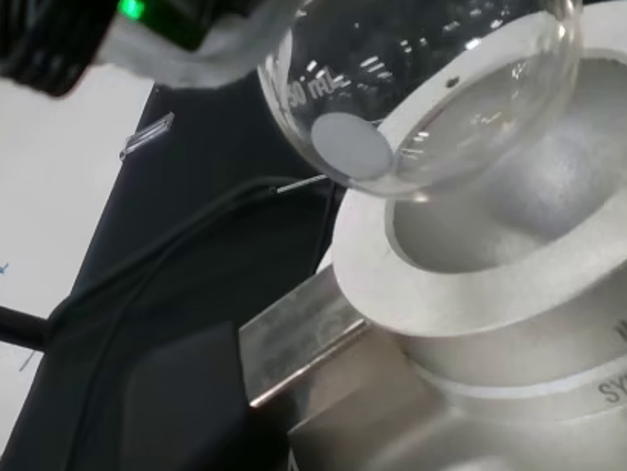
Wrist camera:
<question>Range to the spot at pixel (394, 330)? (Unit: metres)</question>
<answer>0.158m</answer>
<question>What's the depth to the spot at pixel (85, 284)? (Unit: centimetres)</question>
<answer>53.3cm</answer>
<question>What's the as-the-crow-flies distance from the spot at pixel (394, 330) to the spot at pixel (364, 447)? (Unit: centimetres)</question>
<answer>3.5cm</answer>
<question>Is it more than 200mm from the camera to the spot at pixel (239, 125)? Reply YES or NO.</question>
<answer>YES</answer>
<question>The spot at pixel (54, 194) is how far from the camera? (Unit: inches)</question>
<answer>104.3in</answer>
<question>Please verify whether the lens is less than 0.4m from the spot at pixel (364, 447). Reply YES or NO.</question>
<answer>YES</answer>
